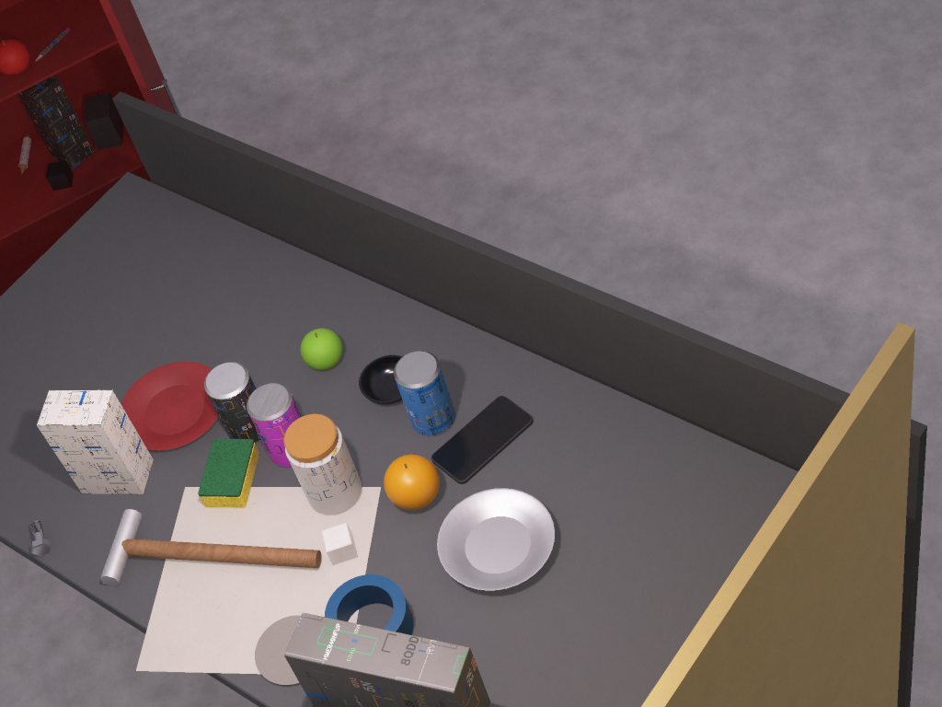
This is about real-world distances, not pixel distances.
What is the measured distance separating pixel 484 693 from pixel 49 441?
0.73m

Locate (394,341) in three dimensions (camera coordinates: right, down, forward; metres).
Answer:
(-0.116, -0.017, 2.453)

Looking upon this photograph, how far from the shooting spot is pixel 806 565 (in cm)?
182.0

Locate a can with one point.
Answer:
[424, 393]

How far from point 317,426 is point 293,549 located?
175mm

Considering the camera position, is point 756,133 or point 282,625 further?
point 756,133

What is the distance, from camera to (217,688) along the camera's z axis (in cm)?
299.2

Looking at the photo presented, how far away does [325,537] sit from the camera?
7.247ft

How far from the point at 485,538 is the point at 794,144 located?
169.7cm

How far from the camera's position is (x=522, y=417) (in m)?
2.31

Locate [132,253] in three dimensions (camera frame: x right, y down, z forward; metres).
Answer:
(-0.559, -0.165, 2.675)

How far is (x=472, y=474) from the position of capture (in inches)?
89.24

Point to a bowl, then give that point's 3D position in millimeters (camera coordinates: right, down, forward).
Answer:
(381, 381), at (-133, 42, 2404)

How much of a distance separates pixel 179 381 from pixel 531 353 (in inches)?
21.30

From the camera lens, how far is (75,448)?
228.3cm

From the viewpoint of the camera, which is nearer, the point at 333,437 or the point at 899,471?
the point at 899,471

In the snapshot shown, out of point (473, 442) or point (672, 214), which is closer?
point (473, 442)

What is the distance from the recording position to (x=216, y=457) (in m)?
2.33

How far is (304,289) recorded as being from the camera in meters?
2.55
